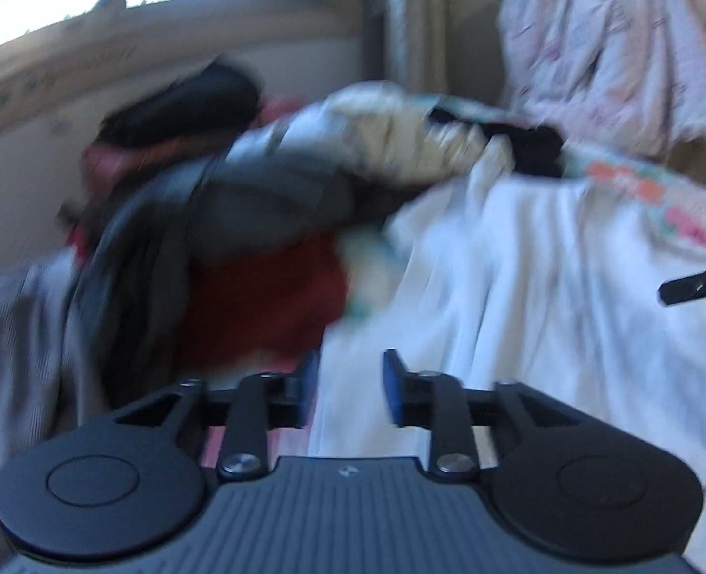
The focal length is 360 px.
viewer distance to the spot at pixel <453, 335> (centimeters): 24.5
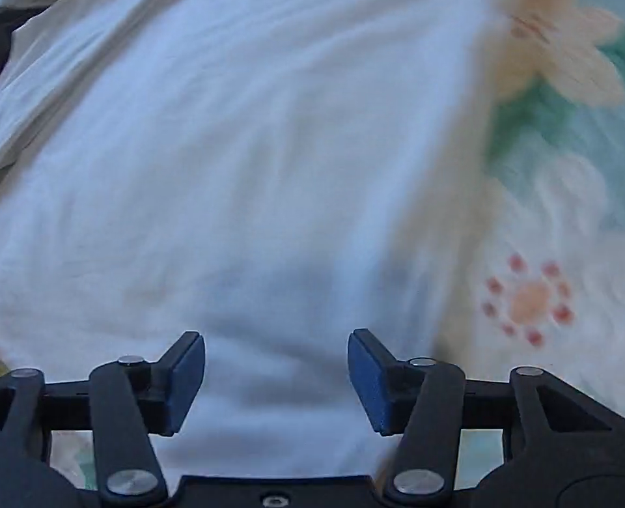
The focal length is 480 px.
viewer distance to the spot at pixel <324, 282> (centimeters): 24.2
